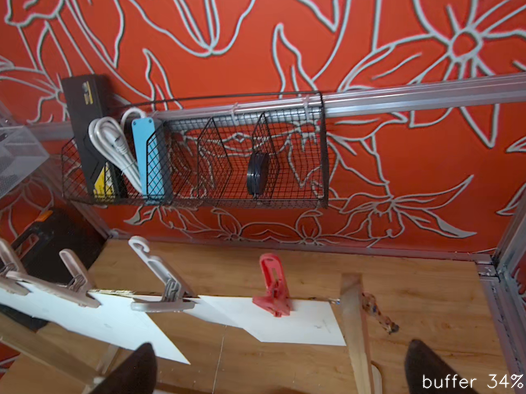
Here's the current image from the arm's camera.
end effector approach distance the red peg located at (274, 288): 6.8 centimetres.
